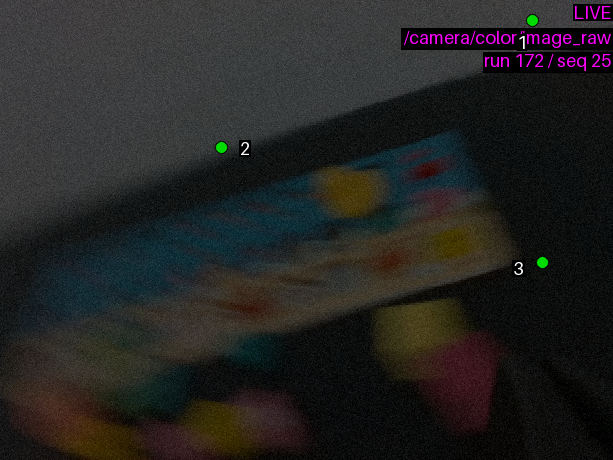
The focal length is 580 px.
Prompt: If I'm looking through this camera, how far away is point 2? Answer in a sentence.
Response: I'd say 59.9 centimetres.

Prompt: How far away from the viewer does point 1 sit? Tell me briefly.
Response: Estimated at 49.9 centimetres.

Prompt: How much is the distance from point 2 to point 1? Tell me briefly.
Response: Somewhere around 31.0 centimetres.

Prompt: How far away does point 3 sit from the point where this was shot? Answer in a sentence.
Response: Its depth is about 35.5 centimetres.

